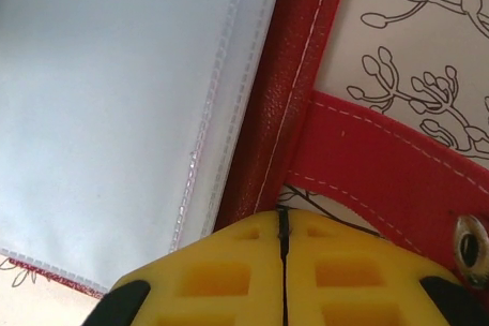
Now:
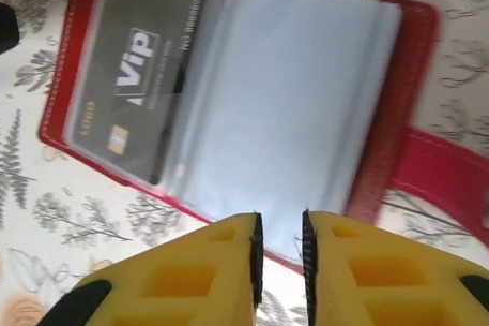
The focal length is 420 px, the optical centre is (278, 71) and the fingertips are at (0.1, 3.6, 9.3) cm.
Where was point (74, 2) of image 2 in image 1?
out of view
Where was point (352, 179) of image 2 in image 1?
[226, 178]
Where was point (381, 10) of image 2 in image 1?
out of view
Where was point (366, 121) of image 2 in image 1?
[243, 83]
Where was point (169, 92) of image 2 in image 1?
out of view
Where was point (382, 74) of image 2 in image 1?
[272, 5]
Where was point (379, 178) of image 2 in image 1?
[269, 169]
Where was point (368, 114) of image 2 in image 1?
[250, 72]
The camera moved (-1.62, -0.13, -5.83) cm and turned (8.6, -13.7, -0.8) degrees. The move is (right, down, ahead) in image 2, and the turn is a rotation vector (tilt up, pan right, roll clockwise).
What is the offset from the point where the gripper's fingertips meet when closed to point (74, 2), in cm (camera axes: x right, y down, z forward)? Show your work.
In image 1: out of view, so can't triangulate
Depth by eye ≈ 19.1 cm
Right of the camera = (x − centre x) × depth ÷ focal length = (74 − 278) × 19.1 ÷ 420 = -9.3 cm
Down from the camera = (y − centre y) × depth ÷ focal length = (2 − 71) × 19.1 ÷ 420 = -3.1 cm
Offset = (right, down, depth) − fingertips = (-9.3, -3.1, 19.1) − (0.1, 3.6, 9.3) = (-9.4, -6.7, 9.8) cm
If I closed now, would that point be between the fingertips? no
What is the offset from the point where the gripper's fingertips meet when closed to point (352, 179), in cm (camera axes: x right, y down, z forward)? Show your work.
In image 1: (226, 178)
Lens distortion: small
Without the rotation = (226, 178) rotated by (-8.6, 13.7, 0.8) degrees = (325, 248)
Parallax in y = 248 − 179 = 69 px
Pixels from centre = 248 − 71 = 177 px
Depth = (focal length × move down − pixels from centre × move ahead) ÷ parallax = (420 × (-0.13) − 177 × (-5.83)) ÷ 69 = (-54.6 − (-1031.91)) ÷ 69 = 977.31 ÷ 69 = 14.2 cm
Right of the camera = (x − centre x) × depth ÷ focal length = (352 − 278) × 14.2 ÷ 420 = 2.5 cm
Down from the camera = (y − centre y) × depth ÷ focal length = (179 − 71) × 14.2 ÷ 420 = 3.7 cm
Offset = (right, down, depth) − fingertips = (2.5, 3.7, 14.2) − (0.1, 3.6, 9.3) = (2.4, 0.1, 4.9) cm
If I closed now, would that point be between the fingertips? no
